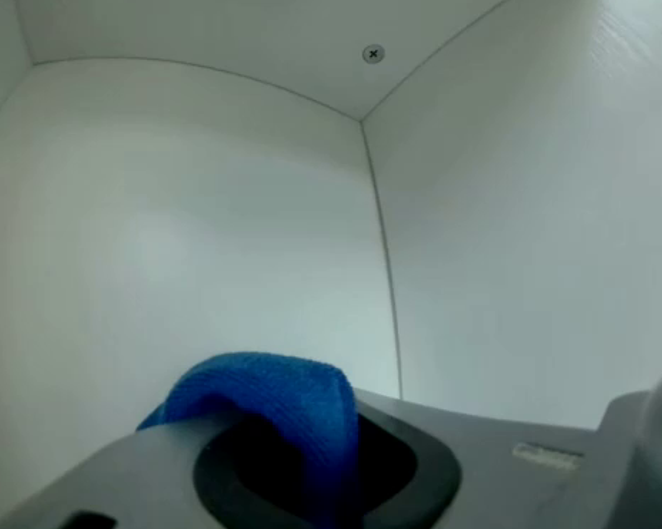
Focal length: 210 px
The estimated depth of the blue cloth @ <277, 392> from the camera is 2.6 in.
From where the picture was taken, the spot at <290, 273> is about 4.5 in away.
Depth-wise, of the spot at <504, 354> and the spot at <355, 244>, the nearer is the spot at <504, 354>.
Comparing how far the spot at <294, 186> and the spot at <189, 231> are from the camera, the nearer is the spot at <189, 231>.
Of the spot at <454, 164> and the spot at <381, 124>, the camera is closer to the spot at <454, 164>.
